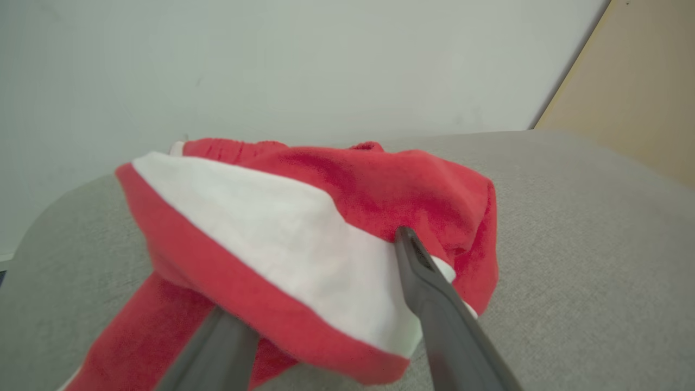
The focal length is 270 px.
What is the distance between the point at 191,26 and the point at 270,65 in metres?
0.119

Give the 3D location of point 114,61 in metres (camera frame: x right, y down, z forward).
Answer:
(-0.304, -0.206, 0.337)

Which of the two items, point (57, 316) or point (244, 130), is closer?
point (57, 316)

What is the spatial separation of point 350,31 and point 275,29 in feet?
0.433

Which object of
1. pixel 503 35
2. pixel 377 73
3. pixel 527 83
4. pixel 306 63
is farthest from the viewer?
pixel 527 83

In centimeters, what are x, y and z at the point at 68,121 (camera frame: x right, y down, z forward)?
(-38.3, -13.2, 35.1)

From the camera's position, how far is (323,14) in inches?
16.54

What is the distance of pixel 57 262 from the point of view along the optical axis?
141mm

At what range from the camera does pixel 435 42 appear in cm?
54.4

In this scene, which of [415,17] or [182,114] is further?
[415,17]

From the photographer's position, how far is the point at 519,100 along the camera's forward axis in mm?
813

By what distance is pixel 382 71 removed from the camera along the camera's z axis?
533 millimetres

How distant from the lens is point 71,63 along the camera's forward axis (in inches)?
12.44

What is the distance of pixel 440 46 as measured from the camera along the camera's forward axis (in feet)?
1.818

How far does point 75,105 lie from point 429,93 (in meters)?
0.650

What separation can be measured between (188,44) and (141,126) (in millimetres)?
143

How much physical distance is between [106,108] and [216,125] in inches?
5.84

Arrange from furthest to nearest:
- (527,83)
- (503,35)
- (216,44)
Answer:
(527,83) → (503,35) → (216,44)

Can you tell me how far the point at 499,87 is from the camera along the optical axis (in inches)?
28.71

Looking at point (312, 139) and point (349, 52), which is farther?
point (312, 139)

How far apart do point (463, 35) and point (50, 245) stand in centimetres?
72.7

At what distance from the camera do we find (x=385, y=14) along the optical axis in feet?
1.517

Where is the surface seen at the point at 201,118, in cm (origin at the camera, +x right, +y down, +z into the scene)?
(-23.6, -16.2, 43.5)
